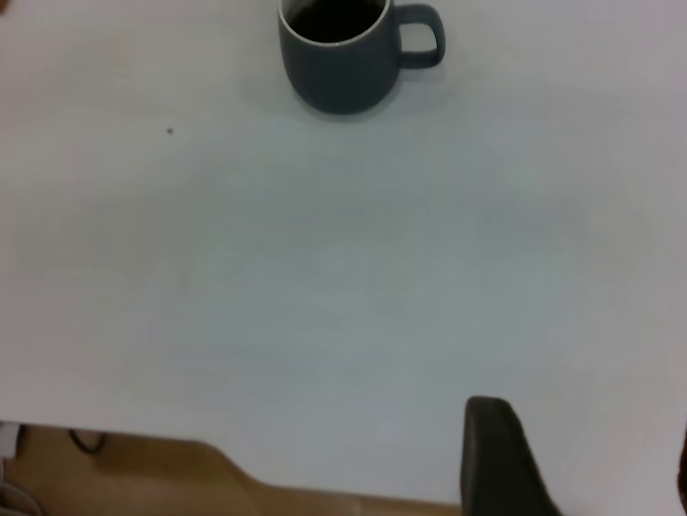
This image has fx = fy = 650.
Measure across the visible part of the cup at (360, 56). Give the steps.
True span ≈ 12.8 cm
Edge pixels: (282, 56), (442, 56)
Apparent span = 442 − 282 = 160 px
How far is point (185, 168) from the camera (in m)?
0.523
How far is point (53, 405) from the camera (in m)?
0.468
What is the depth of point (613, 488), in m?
0.420
